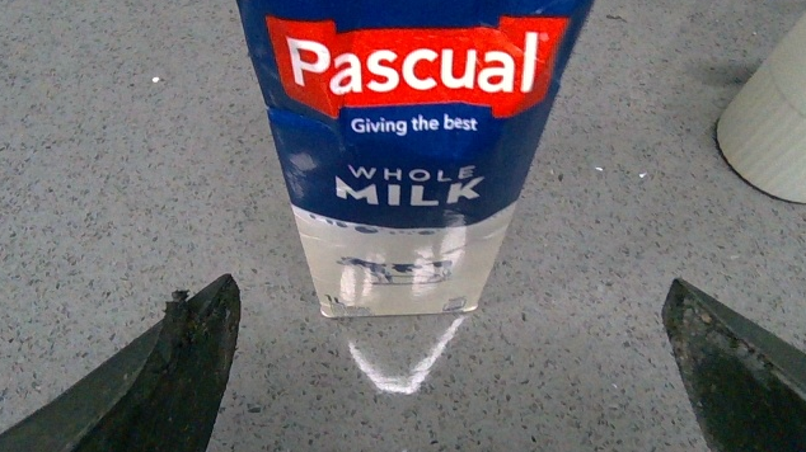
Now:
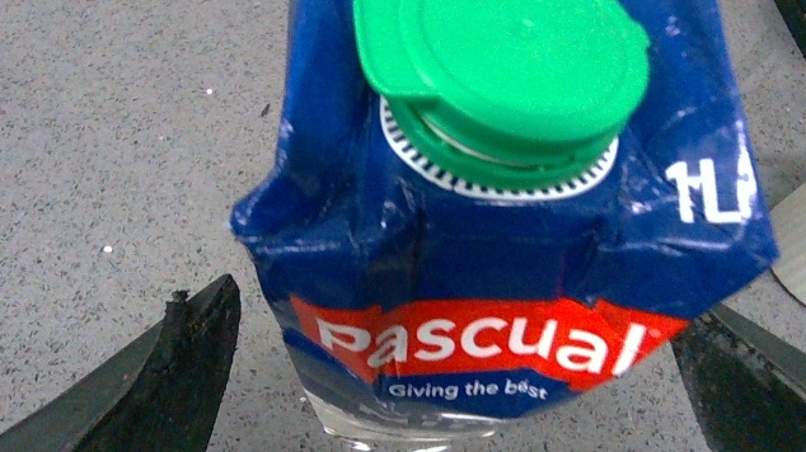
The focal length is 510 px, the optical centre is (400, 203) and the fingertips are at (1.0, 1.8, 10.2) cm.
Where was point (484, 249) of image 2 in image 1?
out of view
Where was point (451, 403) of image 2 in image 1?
[403, 139]
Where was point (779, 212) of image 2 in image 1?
[732, 109]
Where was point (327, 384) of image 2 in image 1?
[307, 159]
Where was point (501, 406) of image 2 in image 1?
[444, 146]
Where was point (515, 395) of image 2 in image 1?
[453, 131]
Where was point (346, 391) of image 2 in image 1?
[322, 156]
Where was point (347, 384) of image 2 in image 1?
[320, 140]
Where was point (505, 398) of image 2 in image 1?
[445, 134]
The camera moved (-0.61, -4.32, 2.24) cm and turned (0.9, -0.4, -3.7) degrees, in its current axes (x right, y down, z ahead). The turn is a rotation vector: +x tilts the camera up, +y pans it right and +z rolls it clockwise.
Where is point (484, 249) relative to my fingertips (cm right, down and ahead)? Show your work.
Same point in image 1: out of view, so can't triangulate
Estimated depth: about 6.2 cm
Right of the camera = (x - centre x) * depth / focal length = (484 - 400) * 6.2 / 510 = 1.0 cm
Down from the camera = (y - centre y) * depth / focal length = (249 - 203) * 6.2 / 510 = 0.6 cm
Offset = (right, down, depth) - fingertips = (1.0, 0.6, 6.2) - (1.0, 1.8, 10.2) = (0.0, -1.2, -4.0) cm
If I closed now, would that point be between the fingertips? no
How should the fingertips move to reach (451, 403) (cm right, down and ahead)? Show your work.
Same point in image 1: (403, 139)
Lens distortion: small
With the camera's turn undone = (403, 139) rotated by (-0.9, 0.4, 3.7) degrees = (410, 148)
Parallax in y = 148 - 403 = -255 px
Pixels from centre = 148 - 203 = -55 px
Depth = (focal length * move down - pixels from centre * move ahead) / parallax = (510 * (-4.32) - (-55) * 2.24) / (-255) = (-2203.2 - (-123.2)) / (-255) = -2080 / (-255) = 8.2 cm
Right of the camera = (x - centre x) * depth / focal length = (451 - 400) * 8.2 / 510 = 0.8 cm
Down from the camera = (y - centre y) * depth / focal length = (403 - 203) * 8.2 / 510 = 3.2 cm
Offset = (right, down, depth) - fingertips = (0.8, 3.2, 8.2) - (1.0, 1.8, 10.2) = (-0.2, 1.4, -2.0) cm
If I closed now, would that point be between the fingertips? yes
